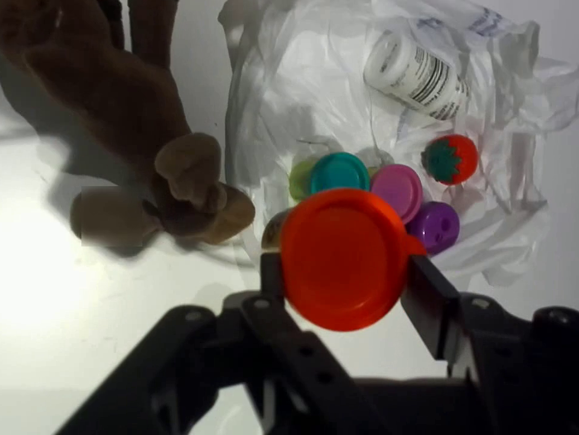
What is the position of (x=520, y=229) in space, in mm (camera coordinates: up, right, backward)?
(-10, 192, -381)

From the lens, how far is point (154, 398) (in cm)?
8.7

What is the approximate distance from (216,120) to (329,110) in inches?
3.85

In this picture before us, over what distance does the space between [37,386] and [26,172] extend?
154 millimetres

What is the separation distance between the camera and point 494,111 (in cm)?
40.5

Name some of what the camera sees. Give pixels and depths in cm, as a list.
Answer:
- white bottle (418, 75): 35.9 cm
- red-lidded Play-Doh tub (344, 260): 16.0 cm

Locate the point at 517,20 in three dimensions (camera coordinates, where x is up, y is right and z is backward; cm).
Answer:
(20.0, 23.1, -46.5)

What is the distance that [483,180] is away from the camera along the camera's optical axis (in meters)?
0.435

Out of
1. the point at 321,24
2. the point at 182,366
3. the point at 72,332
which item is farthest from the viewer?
the point at 321,24

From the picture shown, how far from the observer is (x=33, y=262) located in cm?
29.9

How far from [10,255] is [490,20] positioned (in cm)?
40.0

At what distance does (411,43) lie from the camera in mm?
355

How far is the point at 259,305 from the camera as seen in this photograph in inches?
4.86

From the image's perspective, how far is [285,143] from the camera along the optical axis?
362mm

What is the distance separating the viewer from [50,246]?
30.2cm

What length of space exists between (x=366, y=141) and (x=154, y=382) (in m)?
0.336

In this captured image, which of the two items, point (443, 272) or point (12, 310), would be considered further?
point (443, 272)

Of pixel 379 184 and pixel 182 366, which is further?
pixel 379 184
